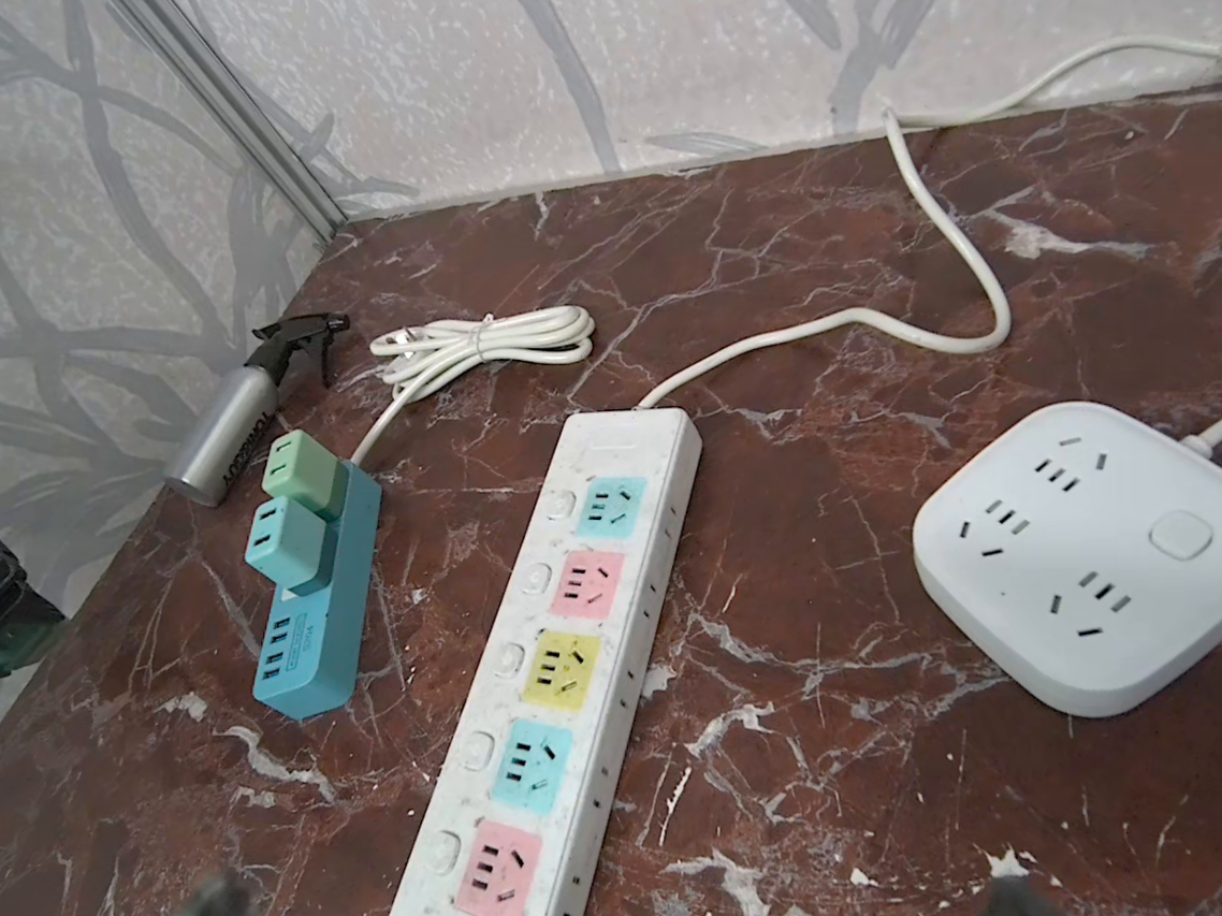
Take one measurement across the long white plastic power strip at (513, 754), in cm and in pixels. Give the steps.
Physical size ~ 8.0 cm
Opposite edges: (454, 739), (615, 780)
Size in pixels = sqrt((615 - 454)**2 + (780 - 739)**2) = 166 px
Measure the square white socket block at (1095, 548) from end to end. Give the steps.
Physical size ~ 10.3 cm
Opposite edges: (989, 655), (1193, 451)
Size in pixels = sqrt((1193 - 989)**2 + (655 - 451)**2) = 288 px
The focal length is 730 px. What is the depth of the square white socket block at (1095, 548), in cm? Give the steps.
Distance from the camera = focal length * physical size / size in pixels = 730 * 10.3 / 288 = 26.1 cm
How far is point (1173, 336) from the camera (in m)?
0.327
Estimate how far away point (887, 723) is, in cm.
29.7
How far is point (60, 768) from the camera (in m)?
0.525
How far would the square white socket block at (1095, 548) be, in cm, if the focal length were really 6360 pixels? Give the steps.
Distance from the camera = focal length * physical size / size in pixels = 6360 * 10.3 / 288 = 227.5 cm
